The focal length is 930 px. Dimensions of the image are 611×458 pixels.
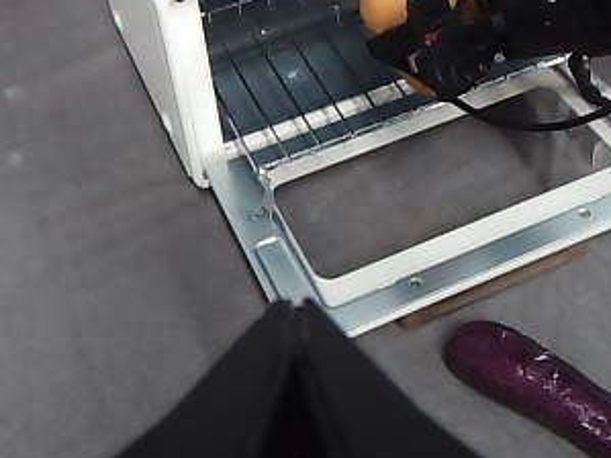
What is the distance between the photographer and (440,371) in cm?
58.5

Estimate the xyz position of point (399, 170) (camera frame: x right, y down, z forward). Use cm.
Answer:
(6.9, -4.3, 67.8)

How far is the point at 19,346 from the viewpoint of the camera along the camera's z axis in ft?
1.998

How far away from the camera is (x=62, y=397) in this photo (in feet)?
1.925

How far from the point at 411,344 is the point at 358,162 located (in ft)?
0.500

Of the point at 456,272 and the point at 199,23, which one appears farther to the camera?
the point at 456,272

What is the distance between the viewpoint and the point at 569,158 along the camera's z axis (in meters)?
0.677

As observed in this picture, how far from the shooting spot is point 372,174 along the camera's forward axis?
0.677 meters

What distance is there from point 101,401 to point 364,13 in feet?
0.949

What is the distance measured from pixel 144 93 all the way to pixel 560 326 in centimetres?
36.3

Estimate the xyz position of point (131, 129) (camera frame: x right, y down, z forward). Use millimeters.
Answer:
(-135, -77, 713)

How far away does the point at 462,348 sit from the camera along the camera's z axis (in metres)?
0.564

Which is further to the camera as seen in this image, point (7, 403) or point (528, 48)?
point (7, 403)

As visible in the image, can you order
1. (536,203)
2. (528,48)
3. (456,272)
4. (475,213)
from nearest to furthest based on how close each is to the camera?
1. (528,48)
2. (456,272)
3. (536,203)
4. (475,213)

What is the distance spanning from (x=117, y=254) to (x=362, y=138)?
19.1 centimetres

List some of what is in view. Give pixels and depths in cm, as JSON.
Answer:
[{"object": "lowered door", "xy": [483, 242], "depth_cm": 58.4}, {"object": "eggplant", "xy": [575, 405], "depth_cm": 53.1}]

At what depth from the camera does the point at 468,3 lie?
496 millimetres

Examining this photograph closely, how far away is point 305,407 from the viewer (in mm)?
110
